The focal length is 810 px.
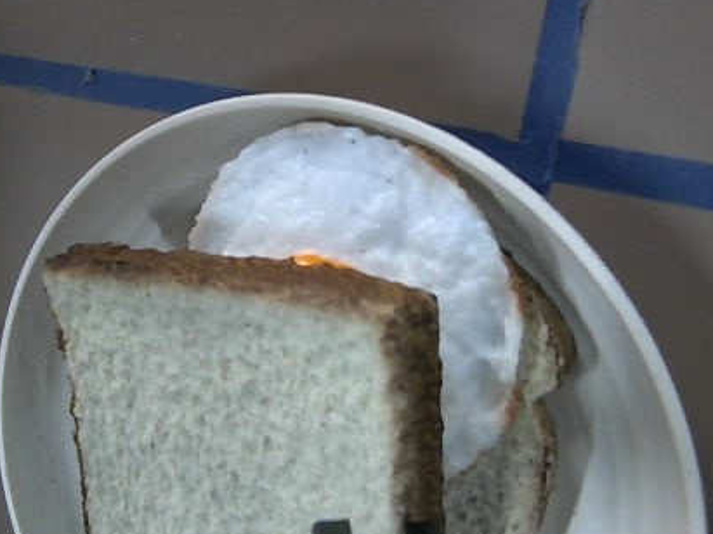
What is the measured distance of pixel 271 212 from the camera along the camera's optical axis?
19.6cm

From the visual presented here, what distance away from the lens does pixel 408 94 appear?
0.675 ft

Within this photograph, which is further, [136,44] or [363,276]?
[136,44]

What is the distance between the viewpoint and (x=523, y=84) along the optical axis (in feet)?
0.636

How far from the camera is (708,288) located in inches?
7.20

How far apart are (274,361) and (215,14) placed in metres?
0.108

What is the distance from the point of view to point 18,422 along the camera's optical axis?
24.5cm

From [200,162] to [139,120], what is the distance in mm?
41

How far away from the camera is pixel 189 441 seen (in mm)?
196

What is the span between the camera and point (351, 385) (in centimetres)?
16.4

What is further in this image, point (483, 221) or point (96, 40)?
point (96, 40)

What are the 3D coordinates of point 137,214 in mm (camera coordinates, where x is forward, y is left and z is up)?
(226, 62, 15)

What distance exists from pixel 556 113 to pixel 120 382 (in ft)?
0.413

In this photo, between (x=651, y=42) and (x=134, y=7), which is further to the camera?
(x=134, y=7)

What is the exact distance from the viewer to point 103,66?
24.5cm

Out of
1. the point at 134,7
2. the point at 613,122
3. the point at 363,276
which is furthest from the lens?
the point at 134,7

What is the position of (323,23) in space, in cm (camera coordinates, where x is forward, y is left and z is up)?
(21.3, 0.9, 6.4)

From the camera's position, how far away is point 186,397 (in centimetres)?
19.2

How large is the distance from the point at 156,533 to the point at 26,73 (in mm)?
151

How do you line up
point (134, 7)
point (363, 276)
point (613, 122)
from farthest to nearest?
point (134, 7)
point (613, 122)
point (363, 276)

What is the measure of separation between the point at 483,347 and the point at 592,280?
0.028 m

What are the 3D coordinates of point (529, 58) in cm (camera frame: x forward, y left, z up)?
(19.2, -4.0, 4.9)

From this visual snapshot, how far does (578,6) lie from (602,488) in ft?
0.363
